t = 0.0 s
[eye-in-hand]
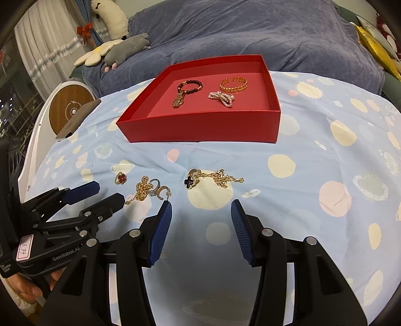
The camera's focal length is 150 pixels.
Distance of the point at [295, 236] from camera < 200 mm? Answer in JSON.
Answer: {"result": true}
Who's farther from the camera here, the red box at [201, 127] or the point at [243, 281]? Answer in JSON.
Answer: {"result": "red box at [201, 127]"}
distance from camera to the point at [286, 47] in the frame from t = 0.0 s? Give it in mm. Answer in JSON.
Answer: {"result_mm": 522}
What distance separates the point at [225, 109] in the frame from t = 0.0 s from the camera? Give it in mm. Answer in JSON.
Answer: {"result_mm": 246}
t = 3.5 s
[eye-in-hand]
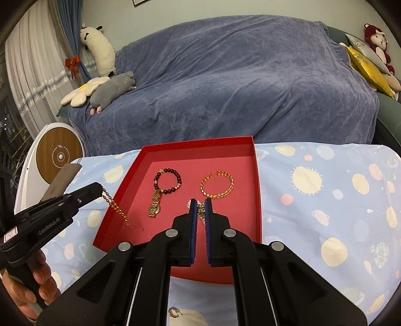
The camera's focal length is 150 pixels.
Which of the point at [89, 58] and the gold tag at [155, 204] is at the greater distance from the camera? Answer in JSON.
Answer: {"result": "point at [89, 58]"}
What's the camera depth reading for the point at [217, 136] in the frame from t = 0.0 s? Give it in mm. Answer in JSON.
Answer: {"result_mm": 197}
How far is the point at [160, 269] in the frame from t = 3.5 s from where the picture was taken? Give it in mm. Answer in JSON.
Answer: {"result_mm": 55}
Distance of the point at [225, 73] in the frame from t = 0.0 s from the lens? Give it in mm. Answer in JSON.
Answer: {"result_mm": 331}
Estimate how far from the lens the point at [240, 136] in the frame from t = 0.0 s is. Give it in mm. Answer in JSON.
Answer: {"result_mm": 187}
